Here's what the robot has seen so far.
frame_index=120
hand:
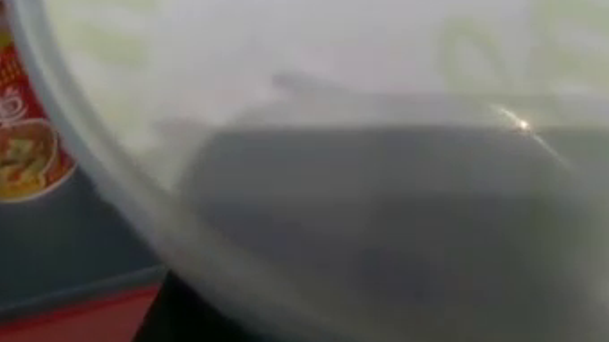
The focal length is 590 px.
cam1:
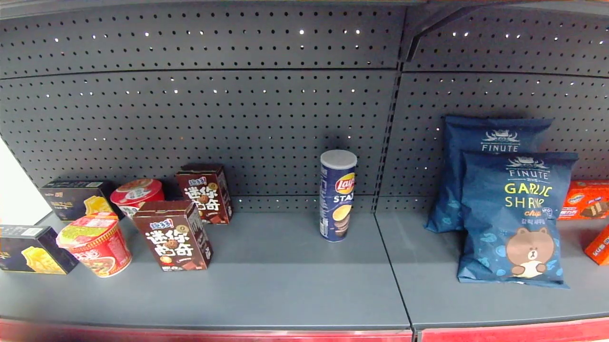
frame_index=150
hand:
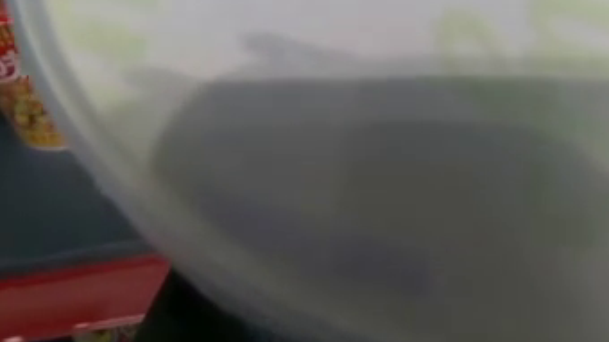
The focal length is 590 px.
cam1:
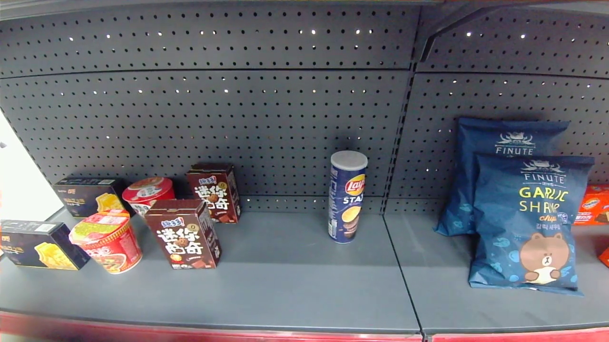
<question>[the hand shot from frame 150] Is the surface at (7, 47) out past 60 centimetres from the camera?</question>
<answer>Nope</answer>
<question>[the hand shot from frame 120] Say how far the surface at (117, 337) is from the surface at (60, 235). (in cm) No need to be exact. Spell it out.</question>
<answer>Seven centimetres</answer>
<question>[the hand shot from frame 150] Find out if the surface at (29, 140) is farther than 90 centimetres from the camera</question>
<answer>Nope</answer>
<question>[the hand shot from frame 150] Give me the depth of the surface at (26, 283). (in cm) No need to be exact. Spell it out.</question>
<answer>Thirty-two centimetres</answer>
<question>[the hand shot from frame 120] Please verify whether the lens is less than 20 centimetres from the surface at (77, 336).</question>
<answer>Nope</answer>
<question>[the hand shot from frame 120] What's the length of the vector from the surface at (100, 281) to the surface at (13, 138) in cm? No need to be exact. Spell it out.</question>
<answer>Ten centimetres</answer>
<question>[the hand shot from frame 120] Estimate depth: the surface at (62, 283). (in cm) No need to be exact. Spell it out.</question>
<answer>Thirty-three centimetres</answer>
